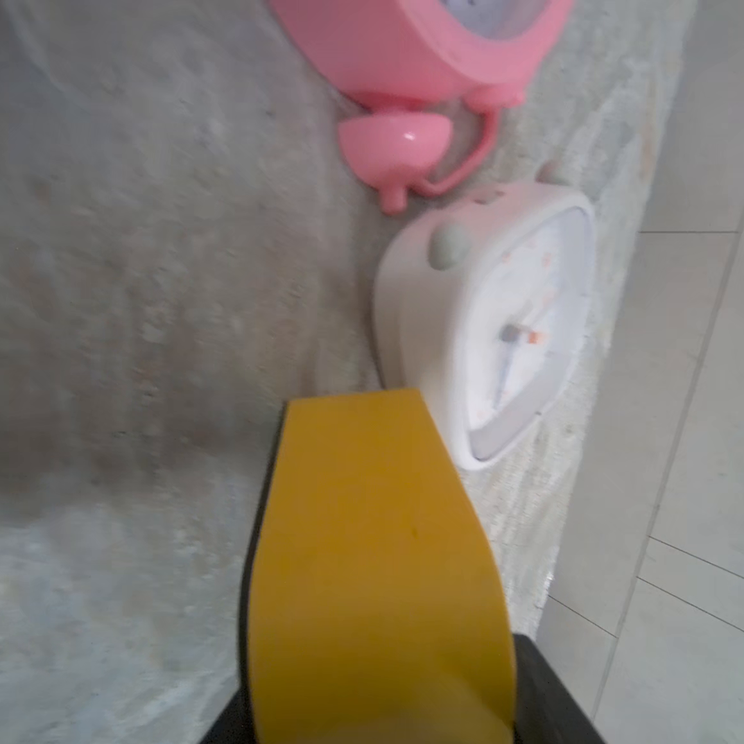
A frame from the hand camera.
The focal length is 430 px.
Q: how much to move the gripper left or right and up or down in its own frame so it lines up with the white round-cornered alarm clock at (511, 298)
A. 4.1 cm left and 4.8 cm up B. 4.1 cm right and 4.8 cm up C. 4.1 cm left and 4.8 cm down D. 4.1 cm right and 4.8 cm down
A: B
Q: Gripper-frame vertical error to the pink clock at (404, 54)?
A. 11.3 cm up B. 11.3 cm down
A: A
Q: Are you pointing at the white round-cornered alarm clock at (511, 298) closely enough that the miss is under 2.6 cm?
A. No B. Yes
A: A
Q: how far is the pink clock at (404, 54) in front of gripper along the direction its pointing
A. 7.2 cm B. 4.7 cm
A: A
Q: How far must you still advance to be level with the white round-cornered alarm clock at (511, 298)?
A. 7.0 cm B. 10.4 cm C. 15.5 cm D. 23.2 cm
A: B
